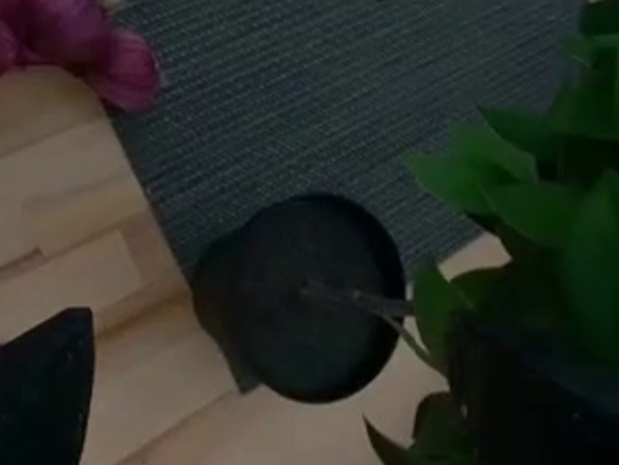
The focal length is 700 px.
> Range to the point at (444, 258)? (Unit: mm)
about 583 mm
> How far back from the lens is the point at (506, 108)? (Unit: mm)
about 622 mm
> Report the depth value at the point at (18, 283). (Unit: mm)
about 402 mm
